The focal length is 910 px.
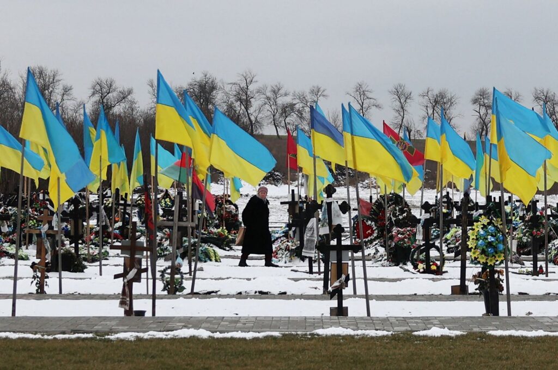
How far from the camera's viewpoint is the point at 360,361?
24.2 feet

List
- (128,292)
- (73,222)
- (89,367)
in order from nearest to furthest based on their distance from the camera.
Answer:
1. (89,367)
2. (128,292)
3. (73,222)

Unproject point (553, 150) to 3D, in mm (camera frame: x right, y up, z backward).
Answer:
(5517, 694, -18188)

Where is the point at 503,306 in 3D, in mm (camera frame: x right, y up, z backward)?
(2922, -1583, -11781)

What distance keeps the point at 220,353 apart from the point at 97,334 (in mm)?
1653

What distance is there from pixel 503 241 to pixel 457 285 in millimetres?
3447

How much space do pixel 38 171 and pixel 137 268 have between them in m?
6.59

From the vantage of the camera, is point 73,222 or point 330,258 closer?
point 330,258

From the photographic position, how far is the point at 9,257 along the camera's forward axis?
20.4 m

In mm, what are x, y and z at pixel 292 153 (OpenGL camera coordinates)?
(385, 903, -26125)

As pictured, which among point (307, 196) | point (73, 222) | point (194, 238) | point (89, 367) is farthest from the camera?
point (307, 196)

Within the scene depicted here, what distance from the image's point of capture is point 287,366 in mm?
7168

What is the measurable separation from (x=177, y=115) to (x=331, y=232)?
10.4ft

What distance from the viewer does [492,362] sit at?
7.33 metres

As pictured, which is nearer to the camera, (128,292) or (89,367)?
(89,367)

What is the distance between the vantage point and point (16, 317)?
10.2 metres

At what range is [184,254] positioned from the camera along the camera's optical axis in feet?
62.0

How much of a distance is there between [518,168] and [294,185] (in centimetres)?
5156

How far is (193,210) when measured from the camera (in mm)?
20281

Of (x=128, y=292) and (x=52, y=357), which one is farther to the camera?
(x=128, y=292)

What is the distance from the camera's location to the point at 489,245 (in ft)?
34.8

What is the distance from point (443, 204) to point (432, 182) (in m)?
39.3

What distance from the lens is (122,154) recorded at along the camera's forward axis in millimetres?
21312
